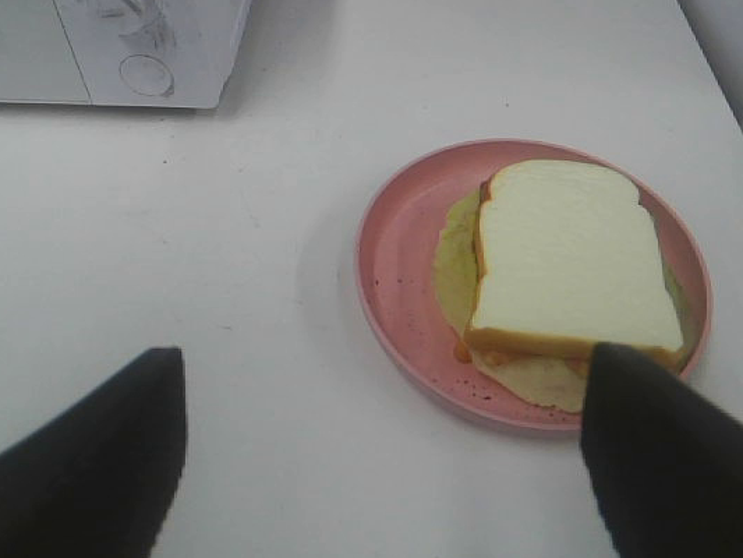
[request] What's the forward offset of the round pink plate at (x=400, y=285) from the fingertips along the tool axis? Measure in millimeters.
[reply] 280 mm
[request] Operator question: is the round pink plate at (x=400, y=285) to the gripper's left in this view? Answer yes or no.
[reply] No
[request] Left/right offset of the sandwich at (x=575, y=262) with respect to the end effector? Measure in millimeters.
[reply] Right 109 mm
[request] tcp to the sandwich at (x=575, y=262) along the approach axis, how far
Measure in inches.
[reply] 9.6 in
